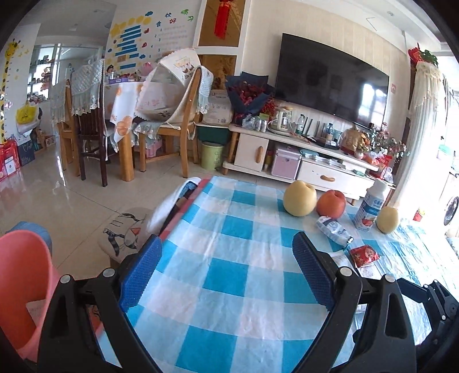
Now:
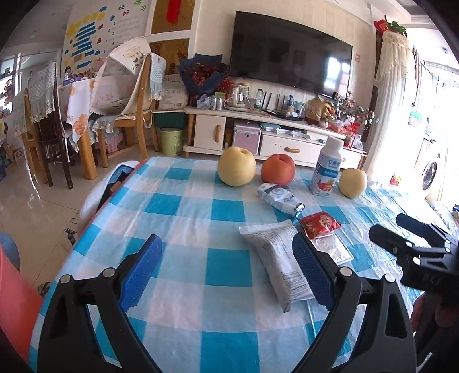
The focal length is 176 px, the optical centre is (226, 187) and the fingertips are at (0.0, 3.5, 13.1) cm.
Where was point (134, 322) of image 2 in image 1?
[224, 337]
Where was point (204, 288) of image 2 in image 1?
[284, 305]
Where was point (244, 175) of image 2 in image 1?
[307, 208]
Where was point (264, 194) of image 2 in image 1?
[323, 226]
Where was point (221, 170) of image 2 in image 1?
[287, 200]
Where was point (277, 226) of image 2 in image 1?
[334, 255]
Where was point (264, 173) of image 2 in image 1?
[320, 206]
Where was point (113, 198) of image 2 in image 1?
[185, 215]
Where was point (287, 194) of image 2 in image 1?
[340, 228]
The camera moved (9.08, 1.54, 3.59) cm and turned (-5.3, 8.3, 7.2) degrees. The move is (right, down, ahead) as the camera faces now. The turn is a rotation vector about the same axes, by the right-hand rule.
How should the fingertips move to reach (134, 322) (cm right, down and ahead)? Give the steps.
In image 1: (224, 337)
Lens distortion: too large to triangulate
Depth by eye ≈ 12.1 cm
Right of the camera ≈ -9.5 cm
Down from the camera ≈ 13.9 cm
From the fingertips = (right, down, depth) - fingertips = (-9.5, 13.9, 12.1) - (0.0, 3.5, 13.1) = (-9.5, 10.4, -1.0) cm
Would closing now pinch that exact spot? no
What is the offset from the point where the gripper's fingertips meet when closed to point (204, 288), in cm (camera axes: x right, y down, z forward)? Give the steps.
In image 1: (284, 305)
Lens distortion: too large to triangulate
Depth by eye ≈ 17.4 cm
Right of the camera ≈ -2.5 cm
Down from the camera ≈ 11.4 cm
From the fingertips = (right, down, depth) - fingertips = (-2.5, 11.4, 17.4) - (0.0, 3.5, 13.1) = (-2.5, 7.9, 4.3) cm
Would closing now pinch that exact spot? no
